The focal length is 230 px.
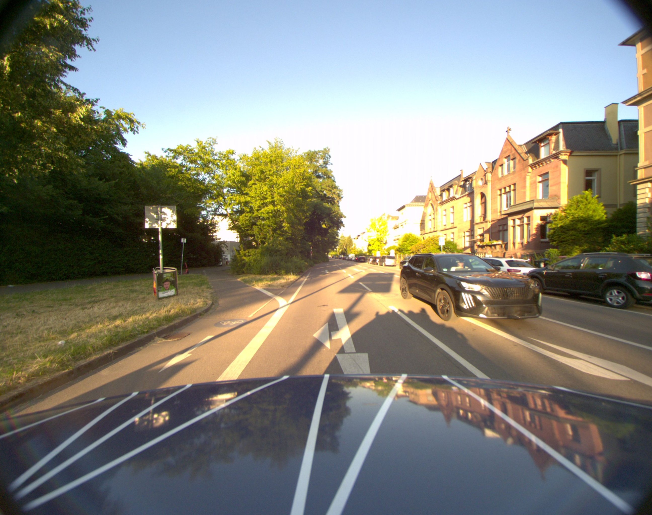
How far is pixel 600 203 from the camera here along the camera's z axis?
64.6ft

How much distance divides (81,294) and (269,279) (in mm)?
8742

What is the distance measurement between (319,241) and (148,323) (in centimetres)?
5354

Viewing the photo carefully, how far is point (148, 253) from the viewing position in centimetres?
2024

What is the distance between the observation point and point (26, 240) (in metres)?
12.6

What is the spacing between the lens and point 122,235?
17.7 metres

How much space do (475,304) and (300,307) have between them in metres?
5.01

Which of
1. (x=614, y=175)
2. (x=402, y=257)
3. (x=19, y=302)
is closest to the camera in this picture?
(x=19, y=302)

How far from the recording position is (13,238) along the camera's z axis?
11.6 meters

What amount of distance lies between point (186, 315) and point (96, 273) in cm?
1581

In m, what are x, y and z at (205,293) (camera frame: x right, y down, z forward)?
(-5.30, 1.44, 9.95)

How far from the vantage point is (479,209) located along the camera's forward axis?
96.9 ft

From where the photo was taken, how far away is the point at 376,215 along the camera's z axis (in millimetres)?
72302

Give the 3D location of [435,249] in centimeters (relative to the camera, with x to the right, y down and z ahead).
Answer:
(1523, -152, 3229)

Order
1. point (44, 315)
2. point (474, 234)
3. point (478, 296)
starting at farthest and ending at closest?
point (474, 234) > point (44, 315) > point (478, 296)

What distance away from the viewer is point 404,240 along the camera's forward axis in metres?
41.8

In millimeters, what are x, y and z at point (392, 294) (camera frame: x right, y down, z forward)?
(2676, 1406, 9475)

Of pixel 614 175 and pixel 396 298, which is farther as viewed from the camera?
pixel 614 175

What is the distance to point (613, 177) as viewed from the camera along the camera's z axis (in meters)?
19.6

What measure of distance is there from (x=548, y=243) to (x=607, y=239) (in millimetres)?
3810

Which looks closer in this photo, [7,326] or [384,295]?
[7,326]

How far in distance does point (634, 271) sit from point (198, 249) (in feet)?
112

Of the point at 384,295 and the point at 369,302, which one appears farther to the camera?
the point at 384,295
